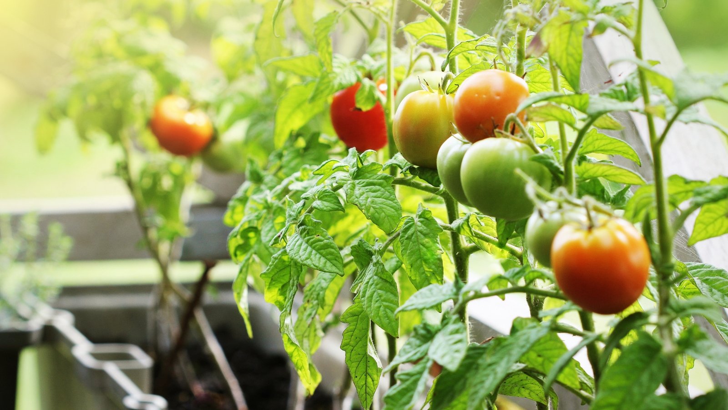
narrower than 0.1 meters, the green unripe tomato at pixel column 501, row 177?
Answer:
Yes
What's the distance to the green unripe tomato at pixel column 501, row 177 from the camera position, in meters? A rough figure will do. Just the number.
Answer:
0.60
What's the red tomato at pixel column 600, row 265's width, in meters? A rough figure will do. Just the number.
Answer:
0.06
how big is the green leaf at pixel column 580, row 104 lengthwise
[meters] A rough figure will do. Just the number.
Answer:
0.07
